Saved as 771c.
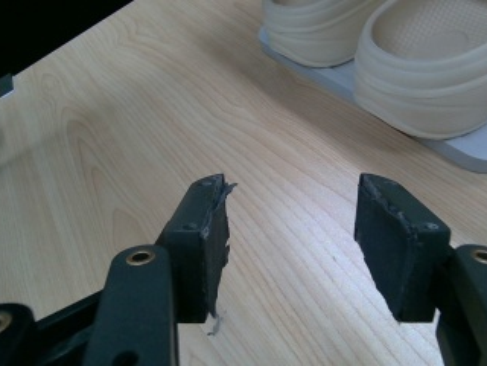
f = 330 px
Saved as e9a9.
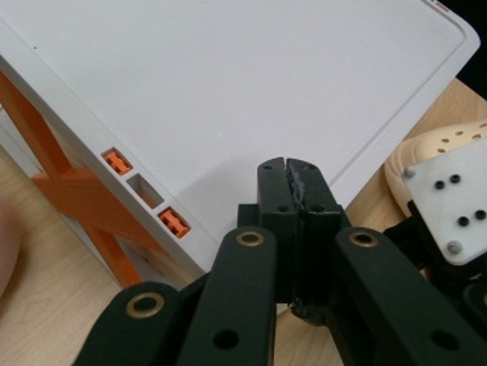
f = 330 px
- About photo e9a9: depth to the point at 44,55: 5 inches
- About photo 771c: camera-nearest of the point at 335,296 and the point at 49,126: the point at 335,296
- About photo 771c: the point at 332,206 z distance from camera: 8 inches
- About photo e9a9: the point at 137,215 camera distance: 4 inches
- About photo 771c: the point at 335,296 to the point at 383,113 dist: 4 inches
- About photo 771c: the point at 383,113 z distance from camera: 7 inches
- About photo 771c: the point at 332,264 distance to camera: 7 inches
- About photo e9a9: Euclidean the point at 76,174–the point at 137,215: 3 inches
